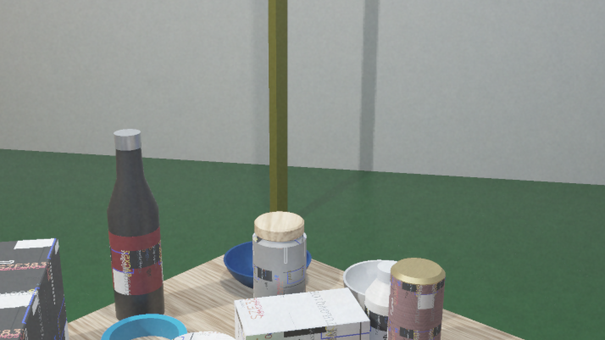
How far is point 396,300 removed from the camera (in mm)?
687

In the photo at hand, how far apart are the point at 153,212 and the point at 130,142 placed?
8.8 cm

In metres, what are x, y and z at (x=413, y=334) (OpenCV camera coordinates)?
(0.108, 0.159, 0.686)

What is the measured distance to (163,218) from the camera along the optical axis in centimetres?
281.2

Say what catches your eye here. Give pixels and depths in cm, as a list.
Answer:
- jar [279, 254]: 77.8 cm
- box [306, 330]: 71.8 cm
- bottle [134, 233]: 80.3 cm
- can [414, 319]: 68.1 cm

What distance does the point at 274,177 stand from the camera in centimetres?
262.1

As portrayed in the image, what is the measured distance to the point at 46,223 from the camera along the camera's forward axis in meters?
2.75

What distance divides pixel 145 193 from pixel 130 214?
29 millimetres

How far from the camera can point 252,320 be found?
728mm

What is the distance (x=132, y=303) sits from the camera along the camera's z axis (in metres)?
0.83

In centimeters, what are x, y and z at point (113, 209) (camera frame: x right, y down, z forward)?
(-21.8, 4.6, 80.2)

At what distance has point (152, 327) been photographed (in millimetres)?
813

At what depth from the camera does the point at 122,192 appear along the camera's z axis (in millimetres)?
797
